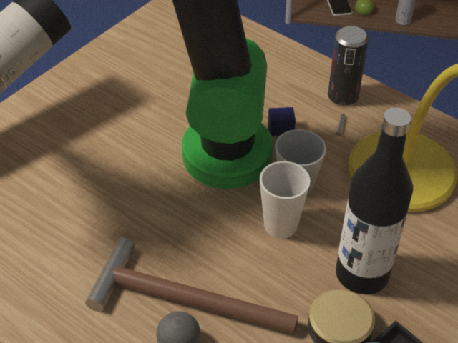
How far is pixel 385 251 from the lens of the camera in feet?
3.346

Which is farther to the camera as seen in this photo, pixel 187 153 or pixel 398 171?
pixel 187 153

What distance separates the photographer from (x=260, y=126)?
1262 millimetres

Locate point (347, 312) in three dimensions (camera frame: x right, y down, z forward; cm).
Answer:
(15.4, 18.3, 102.9)

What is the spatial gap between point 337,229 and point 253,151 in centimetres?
17.8

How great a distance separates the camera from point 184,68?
4.627 feet

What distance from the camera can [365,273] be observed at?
1054 mm

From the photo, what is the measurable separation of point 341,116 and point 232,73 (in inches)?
11.63

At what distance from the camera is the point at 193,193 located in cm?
121.3

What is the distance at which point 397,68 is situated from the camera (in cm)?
254.6

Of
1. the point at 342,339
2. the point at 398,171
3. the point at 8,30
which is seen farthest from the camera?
the point at 8,30

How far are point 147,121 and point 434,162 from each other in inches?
18.44

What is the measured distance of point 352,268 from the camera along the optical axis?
1.058 meters

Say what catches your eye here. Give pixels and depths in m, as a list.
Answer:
- hammer (178,292): 1.062 m
- cup (280,208): 1.093 m

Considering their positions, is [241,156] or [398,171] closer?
[398,171]

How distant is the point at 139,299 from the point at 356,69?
51.4 cm

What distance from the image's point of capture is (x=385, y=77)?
8.260 ft

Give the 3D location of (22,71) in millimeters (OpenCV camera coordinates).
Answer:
(-313, -151, 1204)
